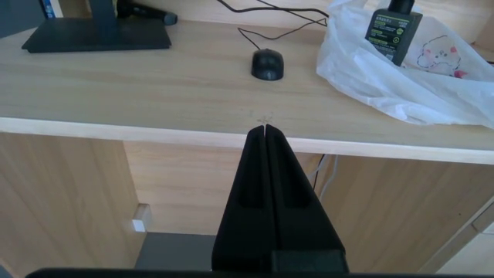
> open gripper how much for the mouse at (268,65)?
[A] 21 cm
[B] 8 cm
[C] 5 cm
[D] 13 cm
[C] 5 cm
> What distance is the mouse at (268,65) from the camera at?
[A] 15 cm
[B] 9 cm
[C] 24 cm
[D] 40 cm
[D] 40 cm
